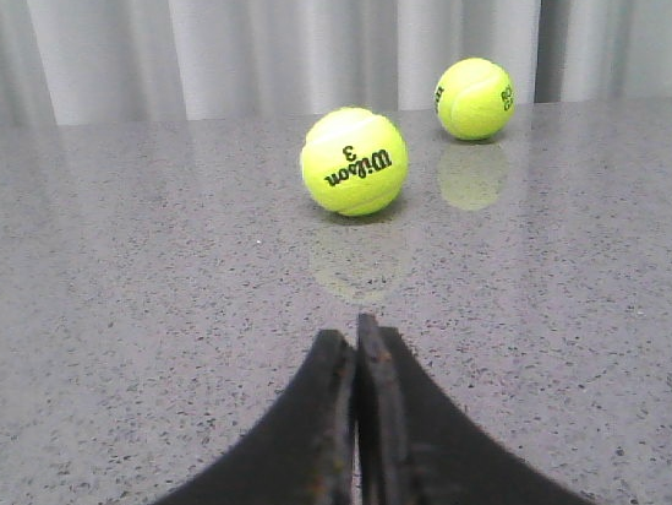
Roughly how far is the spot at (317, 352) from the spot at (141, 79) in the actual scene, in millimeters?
about 631mm
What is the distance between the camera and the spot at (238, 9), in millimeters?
about 620mm
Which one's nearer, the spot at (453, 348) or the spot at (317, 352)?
the spot at (317, 352)
